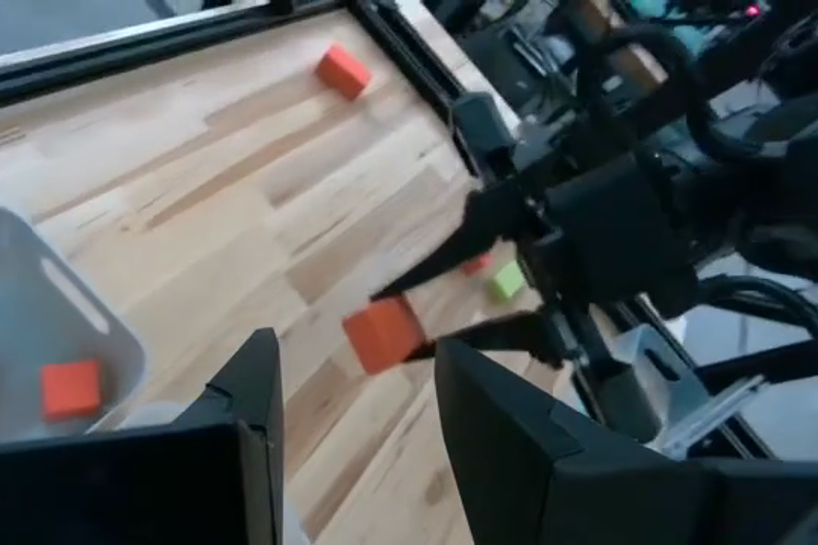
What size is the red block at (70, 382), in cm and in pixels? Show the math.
Physical size ~ 3.4 cm
Endpoints: (69, 361), (74, 417)
Size in the image = sqrt((74 - 69)**2 + (417 - 361)**2) = 56 px
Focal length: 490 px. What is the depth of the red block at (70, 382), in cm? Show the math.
Depth = focal length * physical size / size in the image = 490 * 3.4 / 56 = 29.8 cm
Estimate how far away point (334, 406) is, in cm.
42.2
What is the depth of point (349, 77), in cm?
58.9
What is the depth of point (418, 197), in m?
0.599
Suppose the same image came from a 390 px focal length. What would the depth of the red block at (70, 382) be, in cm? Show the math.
Depth = focal length * physical size / size in the image = 390 * 3.4 / 56 = 23.7 cm
